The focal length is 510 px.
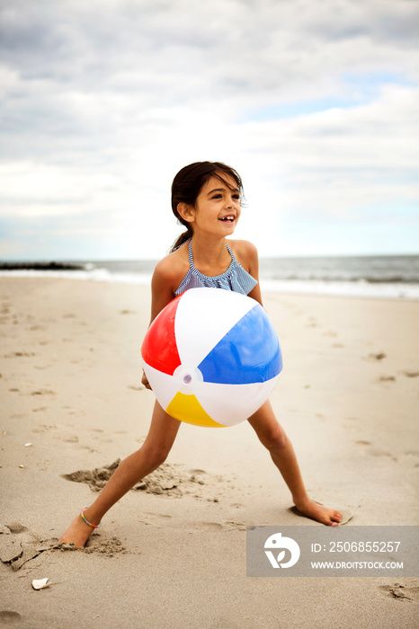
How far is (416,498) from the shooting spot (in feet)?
11.2

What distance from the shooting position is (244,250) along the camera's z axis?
2.96 meters

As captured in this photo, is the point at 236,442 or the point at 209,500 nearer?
the point at 209,500

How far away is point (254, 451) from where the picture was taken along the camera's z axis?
4.16 m

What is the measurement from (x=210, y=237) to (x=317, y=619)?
1883 millimetres

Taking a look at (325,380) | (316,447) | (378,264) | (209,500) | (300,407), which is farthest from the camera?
(378,264)

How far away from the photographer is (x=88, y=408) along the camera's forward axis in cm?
472

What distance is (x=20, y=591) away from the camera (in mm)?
2230

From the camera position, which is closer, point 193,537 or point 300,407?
point 193,537

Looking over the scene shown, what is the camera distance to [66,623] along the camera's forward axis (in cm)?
208

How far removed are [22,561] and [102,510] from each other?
458mm

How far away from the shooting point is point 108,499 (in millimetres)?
2748

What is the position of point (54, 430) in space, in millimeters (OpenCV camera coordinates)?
(-1258, 944, 4121)

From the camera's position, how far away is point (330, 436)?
14.8 feet

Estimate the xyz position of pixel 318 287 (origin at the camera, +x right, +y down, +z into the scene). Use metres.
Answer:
(4.76, -1.19, 22.12)

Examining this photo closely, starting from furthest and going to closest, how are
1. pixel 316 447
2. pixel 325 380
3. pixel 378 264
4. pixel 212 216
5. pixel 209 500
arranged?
pixel 378 264 → pixel 325 380 → pixel 316 447 → pixel 209 500 → pixel 212 216

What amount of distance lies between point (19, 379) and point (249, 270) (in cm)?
345

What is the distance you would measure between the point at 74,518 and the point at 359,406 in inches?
129

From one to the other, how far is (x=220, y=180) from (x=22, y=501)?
2.20m

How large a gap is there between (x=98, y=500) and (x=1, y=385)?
9.43 ft

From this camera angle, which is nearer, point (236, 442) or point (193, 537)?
point (193, 537)

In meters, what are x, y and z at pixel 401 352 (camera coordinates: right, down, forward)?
(2.80, 0.56, 7.40)

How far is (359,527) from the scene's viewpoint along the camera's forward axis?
120 inches
